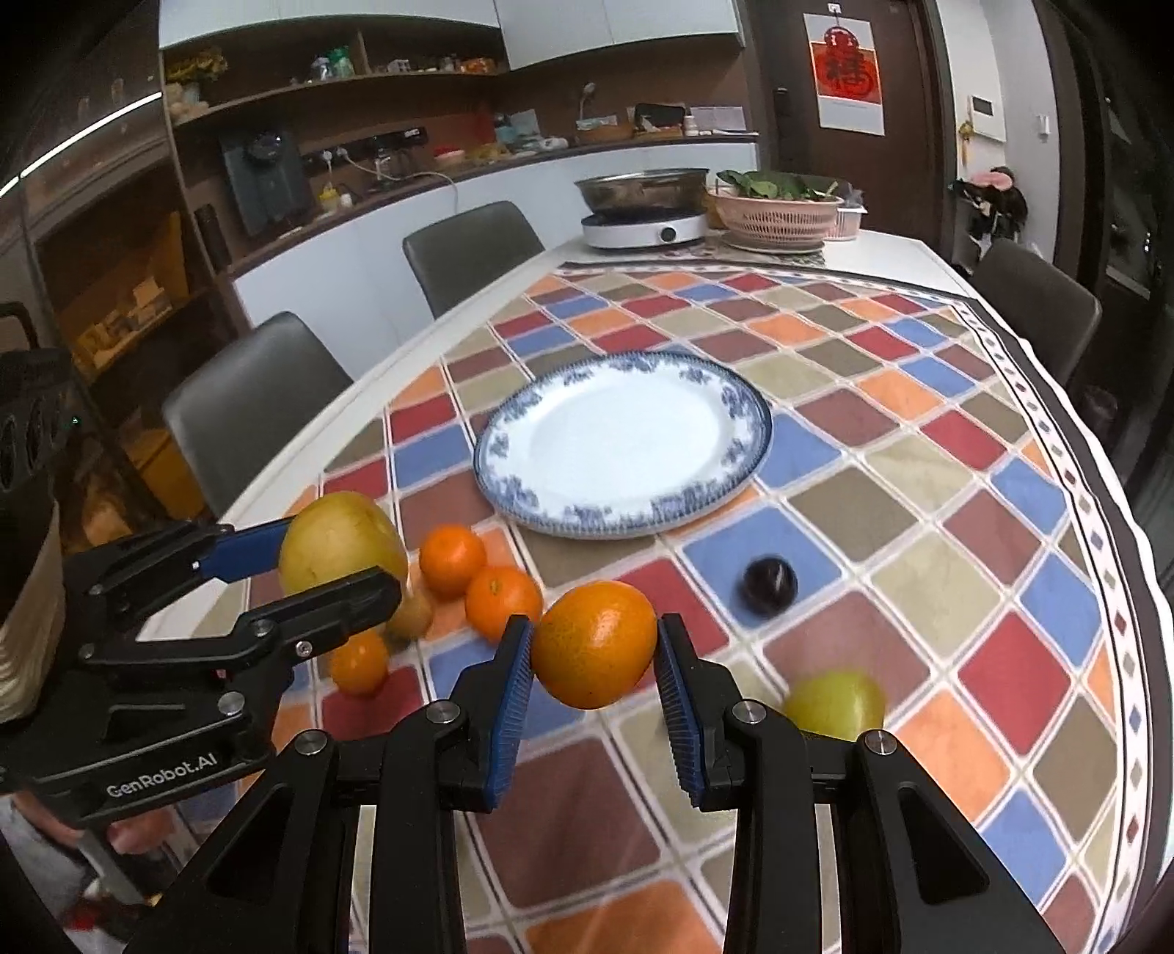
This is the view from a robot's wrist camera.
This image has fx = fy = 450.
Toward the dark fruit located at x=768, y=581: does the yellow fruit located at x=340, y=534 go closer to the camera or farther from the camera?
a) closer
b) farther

b) farther

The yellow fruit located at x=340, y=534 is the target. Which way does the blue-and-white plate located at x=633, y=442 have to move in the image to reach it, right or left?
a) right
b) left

b) left

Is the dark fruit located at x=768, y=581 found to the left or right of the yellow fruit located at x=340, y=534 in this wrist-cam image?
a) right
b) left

a) right

